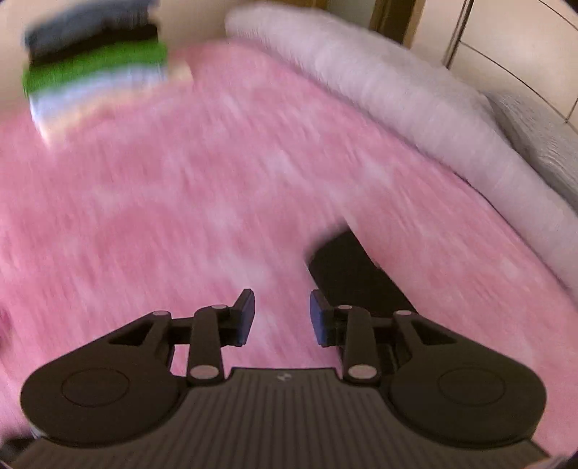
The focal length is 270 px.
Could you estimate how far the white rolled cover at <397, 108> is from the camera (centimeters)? 41.5 cm
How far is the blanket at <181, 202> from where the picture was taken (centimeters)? 27.6 cm
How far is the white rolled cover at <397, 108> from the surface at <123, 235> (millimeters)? 460 mm
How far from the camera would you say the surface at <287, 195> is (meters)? 0.309 m
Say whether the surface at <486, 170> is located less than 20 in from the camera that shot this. yep
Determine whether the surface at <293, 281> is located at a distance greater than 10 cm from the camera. yep
